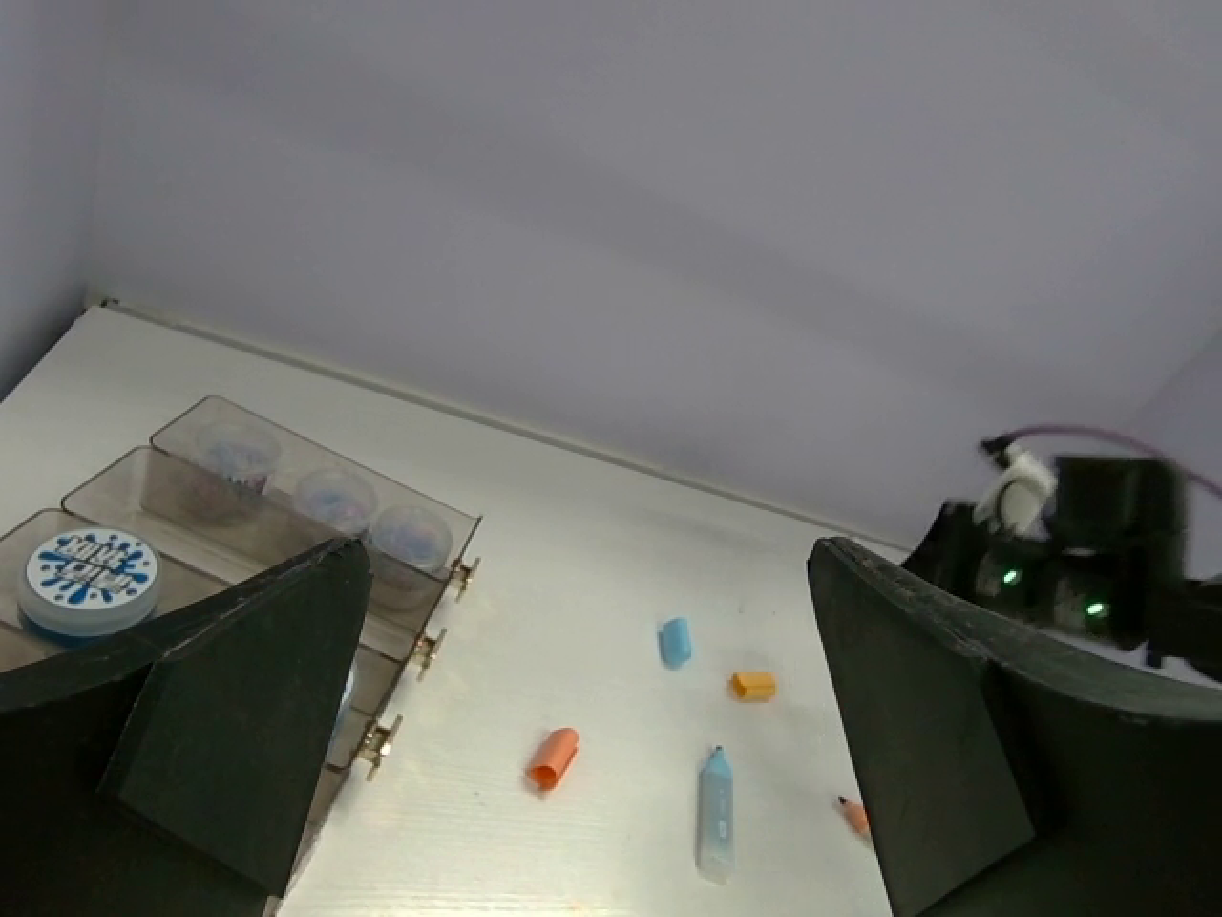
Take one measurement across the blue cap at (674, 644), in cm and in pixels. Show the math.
Physical size ≈ 4.3 cm
Opposite edges: (674, 619), (674, 667)
Size in pixels = 667 - 619 = 48 px
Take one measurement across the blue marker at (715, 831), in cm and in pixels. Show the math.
Physical size ≈ 9.7 cm
Opposite edges: (715, 749), (715, 881)
Size in pixels = 881 - 749 = 132 px
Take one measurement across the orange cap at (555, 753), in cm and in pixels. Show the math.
Physical size ≈ 4.1 cm
Opposite edges: (538, 783), (570, 729)
Size in pixels = √((570 - 538)² + (783 - 729)²) = 63 px
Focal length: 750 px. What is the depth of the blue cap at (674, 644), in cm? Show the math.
Depth = focal length · physical size / size in pixels = 750 · 4.3 / 48 = 67.2 cm
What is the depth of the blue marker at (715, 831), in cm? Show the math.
Depth = focal length · physical size / size in pixels = 750 · 9.7 / 132 = 55.1 cm
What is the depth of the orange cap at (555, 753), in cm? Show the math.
Depth = focal length · physical size / size in pixels = 750 · 4.1 / 63 = 48.8 cm
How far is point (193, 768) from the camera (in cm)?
9.1
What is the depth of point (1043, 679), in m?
0.07
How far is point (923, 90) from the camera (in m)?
0.70
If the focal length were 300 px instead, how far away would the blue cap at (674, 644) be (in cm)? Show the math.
Depth = focal length · physical size / size in pixels = 300 · 4.3 / 48 = 26.9 cm
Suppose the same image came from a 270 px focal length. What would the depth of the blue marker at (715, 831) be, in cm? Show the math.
Depth = focal length · physical size / size in pixels = 270 · 9.7 / 132 = 19.8 cm
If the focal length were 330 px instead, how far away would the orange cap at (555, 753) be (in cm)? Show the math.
Depth = focal length · physical size / size in pixels = 330 · 4.1 / 63 = 21.5 cm
